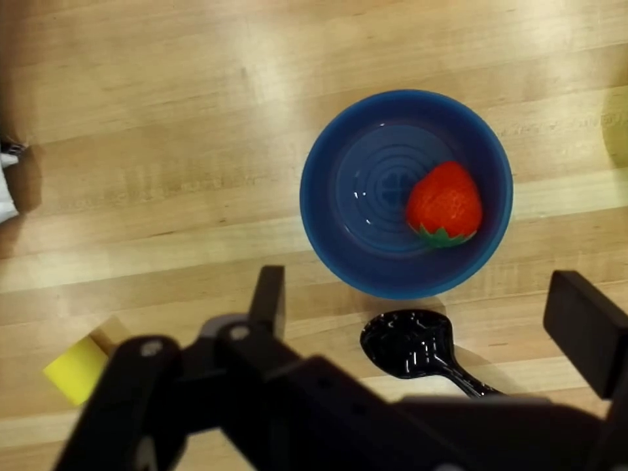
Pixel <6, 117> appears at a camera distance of 0.344 meters.
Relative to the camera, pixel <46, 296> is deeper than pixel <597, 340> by 0.244 meters.
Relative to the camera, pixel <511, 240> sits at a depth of 0.327 meters.
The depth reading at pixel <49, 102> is 0.339 meters.
